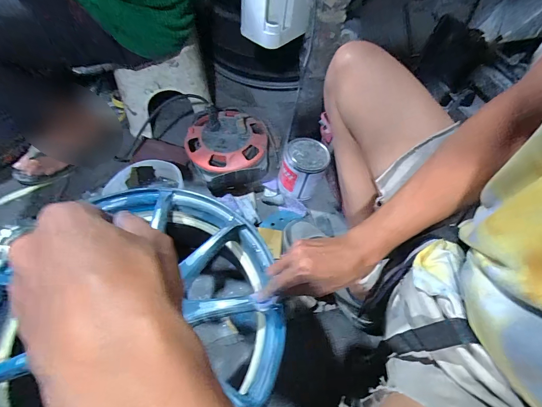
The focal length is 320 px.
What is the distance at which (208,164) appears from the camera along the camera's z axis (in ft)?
2.417

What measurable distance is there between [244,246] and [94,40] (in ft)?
1.648

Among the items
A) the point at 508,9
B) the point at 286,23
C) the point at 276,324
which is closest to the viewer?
the point at 276,324

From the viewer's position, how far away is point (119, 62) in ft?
2.229

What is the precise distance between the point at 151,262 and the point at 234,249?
0.403 metres

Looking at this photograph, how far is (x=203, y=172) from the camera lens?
2.471 feet

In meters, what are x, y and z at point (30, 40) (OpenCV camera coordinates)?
(-0.435, -0.295, 0.574)

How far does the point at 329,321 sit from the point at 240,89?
722mm

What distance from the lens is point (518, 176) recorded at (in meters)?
0.273

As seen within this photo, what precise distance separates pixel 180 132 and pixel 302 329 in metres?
0.598

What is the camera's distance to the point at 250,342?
1.988 ft

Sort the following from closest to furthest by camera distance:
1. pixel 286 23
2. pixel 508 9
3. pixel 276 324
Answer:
pixel 276 324
pixel 286 23
pixel 508 9

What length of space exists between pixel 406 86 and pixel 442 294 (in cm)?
28.9

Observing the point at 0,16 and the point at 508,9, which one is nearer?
the point at 0,16

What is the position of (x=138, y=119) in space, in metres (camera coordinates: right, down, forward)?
(-0.340, -0.215, 0.814)

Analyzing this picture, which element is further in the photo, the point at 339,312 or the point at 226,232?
the point at 339,312

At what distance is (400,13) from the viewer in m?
1.157

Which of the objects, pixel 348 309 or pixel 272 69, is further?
pixel 272 69

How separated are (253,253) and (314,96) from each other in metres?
0.440

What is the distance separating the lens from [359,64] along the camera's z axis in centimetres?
46.7

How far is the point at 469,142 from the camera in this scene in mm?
348

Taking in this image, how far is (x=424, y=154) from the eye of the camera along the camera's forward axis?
1.468ft

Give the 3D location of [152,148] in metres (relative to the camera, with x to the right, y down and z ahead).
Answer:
(-0.283, -0.131, 0.758)
